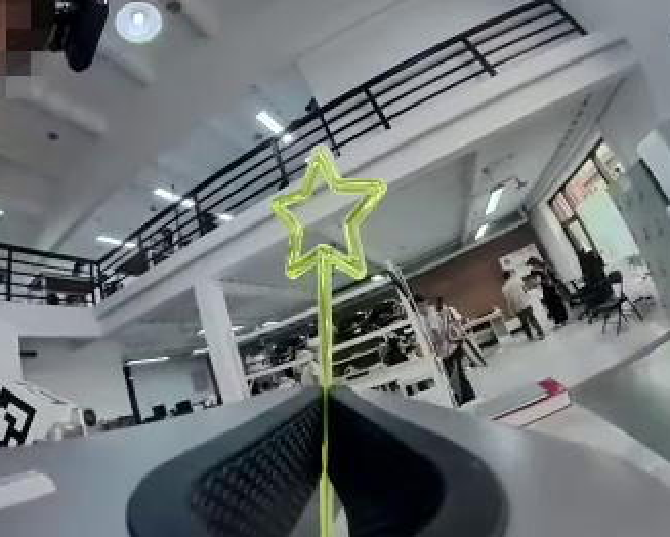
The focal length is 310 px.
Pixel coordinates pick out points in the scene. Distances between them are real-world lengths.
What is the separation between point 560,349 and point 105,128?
28.876 feet

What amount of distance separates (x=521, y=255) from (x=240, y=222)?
623.5 cm

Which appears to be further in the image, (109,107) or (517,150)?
(109,107)

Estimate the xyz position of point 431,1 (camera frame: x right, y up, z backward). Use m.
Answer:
(1.305, 3.473, -3.119)

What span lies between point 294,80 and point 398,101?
270.2 centimetres

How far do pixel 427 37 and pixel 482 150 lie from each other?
5.297ft

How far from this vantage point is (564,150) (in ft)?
13.48

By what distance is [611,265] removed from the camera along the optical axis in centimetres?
437.3

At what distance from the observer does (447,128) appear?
264.4 cm

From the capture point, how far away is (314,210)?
120.38 inches

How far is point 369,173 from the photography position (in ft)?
9.47

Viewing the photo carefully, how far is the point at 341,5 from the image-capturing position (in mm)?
3419

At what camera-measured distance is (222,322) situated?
3.43 m

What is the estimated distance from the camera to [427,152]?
8.877ft

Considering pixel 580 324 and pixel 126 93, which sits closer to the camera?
pixel 126 93

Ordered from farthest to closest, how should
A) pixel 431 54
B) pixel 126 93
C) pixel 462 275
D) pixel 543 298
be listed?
1. pixel 462 275
2. pixel 543 298
3. pixel 126 93
4. pixel 431 54

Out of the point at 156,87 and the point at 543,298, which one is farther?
the point at 543,298

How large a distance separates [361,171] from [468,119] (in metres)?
1.14

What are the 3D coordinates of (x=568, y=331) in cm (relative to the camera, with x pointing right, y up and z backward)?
(421.8, -121.2, -488.3)

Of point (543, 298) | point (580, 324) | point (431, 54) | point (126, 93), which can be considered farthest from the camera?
point (543, 298)

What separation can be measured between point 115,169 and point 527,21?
21.919ft

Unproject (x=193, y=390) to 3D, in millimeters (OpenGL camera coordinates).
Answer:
(-3576, -3180, -7334)

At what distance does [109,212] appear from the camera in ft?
20.84
